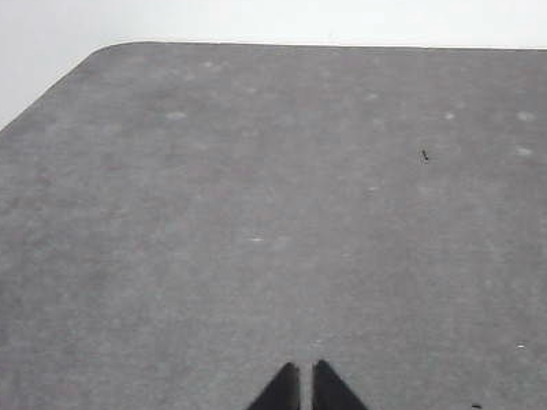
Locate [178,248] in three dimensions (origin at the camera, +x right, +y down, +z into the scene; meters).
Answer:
(-0.056, 0.025, 0.367)

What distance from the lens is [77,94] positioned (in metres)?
0.585

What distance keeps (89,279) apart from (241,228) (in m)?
0.093

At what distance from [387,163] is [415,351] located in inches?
7.76

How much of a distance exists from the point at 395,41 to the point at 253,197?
0.360 m

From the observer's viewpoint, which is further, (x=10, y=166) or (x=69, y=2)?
(x=69, y=2)

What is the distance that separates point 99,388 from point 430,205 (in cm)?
23.4

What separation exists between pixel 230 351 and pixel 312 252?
0.301 ft

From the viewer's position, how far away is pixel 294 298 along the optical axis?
32.4cm

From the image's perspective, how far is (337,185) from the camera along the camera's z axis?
16.91 inches

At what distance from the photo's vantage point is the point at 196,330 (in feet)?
1.005

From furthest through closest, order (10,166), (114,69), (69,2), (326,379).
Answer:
(69,2) → (114,69) → (10,166) → (326,379)

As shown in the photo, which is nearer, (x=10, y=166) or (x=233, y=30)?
(x=10, y=166)

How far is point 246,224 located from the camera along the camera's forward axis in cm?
38.8

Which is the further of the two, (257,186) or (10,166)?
(10,166)

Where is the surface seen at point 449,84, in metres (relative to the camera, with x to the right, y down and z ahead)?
(0.168, -0.116, 0.593)

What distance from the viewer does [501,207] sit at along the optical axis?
1.309 ft

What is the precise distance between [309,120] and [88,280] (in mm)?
251

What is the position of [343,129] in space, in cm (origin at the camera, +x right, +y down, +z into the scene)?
(5.8, -6.2, 50.9)

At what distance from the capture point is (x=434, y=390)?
26.7 cm

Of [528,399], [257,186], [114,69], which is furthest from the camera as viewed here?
[114,69]

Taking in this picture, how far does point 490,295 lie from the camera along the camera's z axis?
32.2 cm

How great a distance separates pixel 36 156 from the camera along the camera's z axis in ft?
1.564
